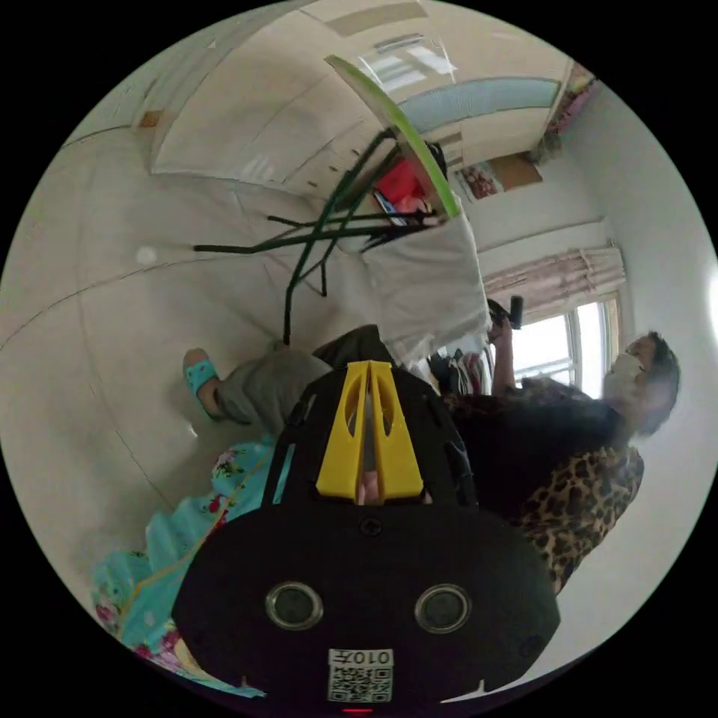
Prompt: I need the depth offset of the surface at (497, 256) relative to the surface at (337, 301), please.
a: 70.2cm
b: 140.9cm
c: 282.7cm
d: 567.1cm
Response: a

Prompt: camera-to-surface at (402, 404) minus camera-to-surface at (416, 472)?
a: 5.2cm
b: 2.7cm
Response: b

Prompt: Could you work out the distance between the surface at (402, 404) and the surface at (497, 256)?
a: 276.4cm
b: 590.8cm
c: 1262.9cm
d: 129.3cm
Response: a

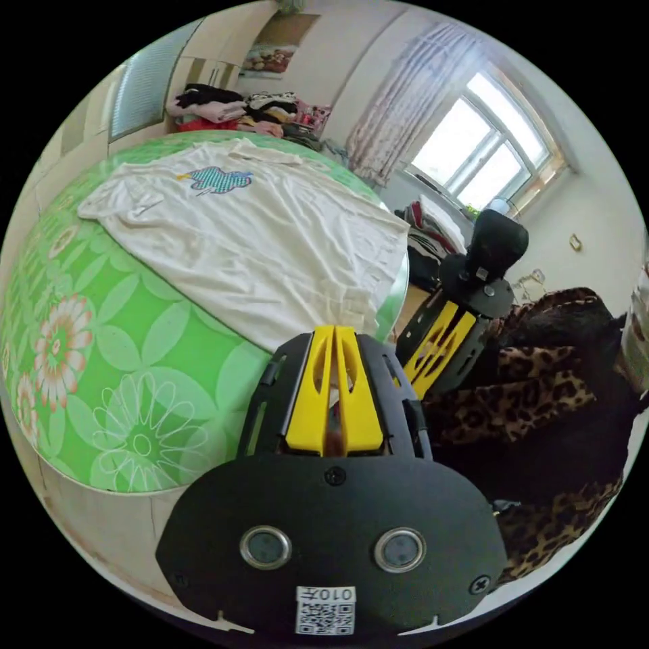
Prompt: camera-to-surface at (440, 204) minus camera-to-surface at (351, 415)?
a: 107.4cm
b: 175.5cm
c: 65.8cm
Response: b

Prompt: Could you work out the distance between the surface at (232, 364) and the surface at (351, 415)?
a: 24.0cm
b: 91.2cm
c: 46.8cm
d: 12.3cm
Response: d

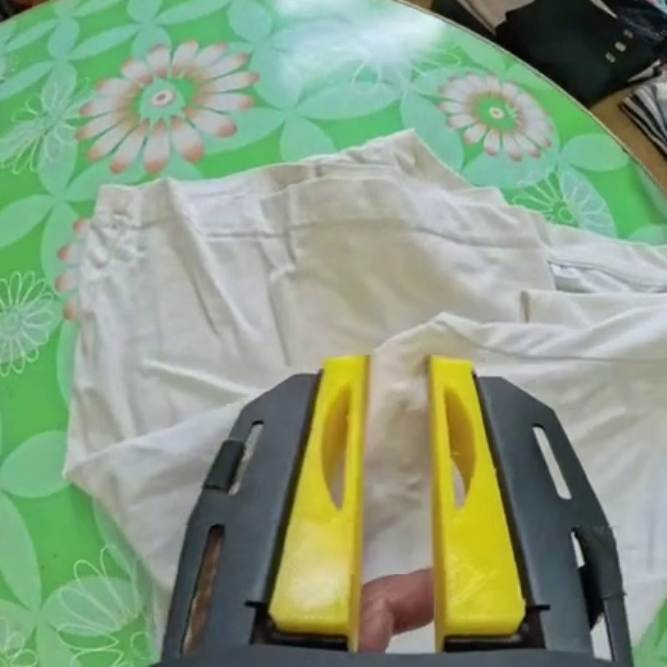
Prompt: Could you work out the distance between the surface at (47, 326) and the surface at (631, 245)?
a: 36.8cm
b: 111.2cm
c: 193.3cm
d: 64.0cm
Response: a

